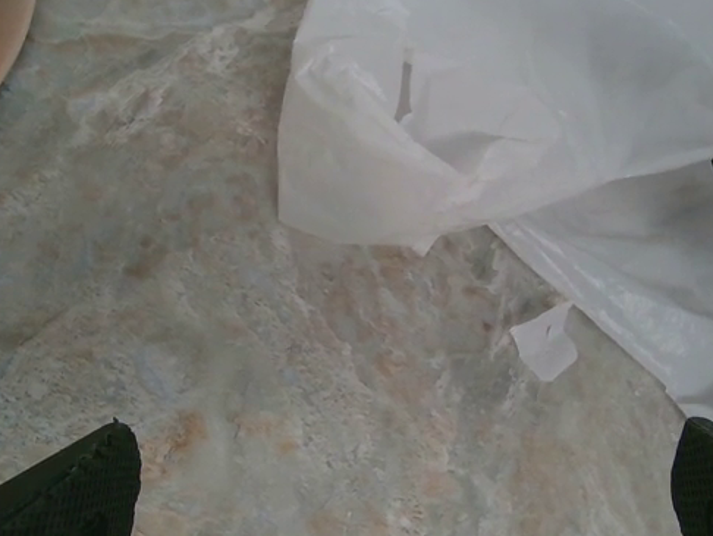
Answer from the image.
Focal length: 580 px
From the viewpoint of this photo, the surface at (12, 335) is 18.6 cm away.
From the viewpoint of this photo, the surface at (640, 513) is 25.7 cm away.
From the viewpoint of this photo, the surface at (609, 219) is 30.9 cm away.
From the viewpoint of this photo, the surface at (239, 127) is 24.1 cm away.
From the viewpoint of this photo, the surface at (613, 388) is 27.5 cm away.
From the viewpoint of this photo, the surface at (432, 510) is 21.9 cm away.
